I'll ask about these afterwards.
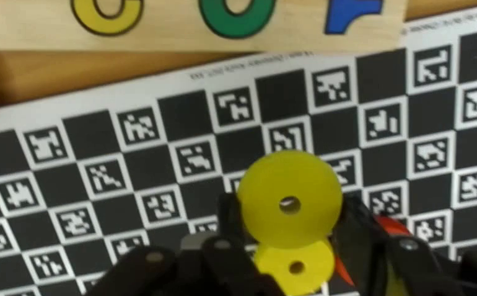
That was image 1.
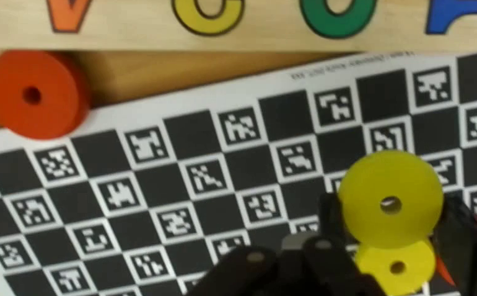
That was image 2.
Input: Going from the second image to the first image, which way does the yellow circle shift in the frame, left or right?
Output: Left.
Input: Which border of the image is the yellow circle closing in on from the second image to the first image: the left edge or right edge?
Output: Left edge.
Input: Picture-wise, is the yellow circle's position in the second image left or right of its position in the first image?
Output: Right.
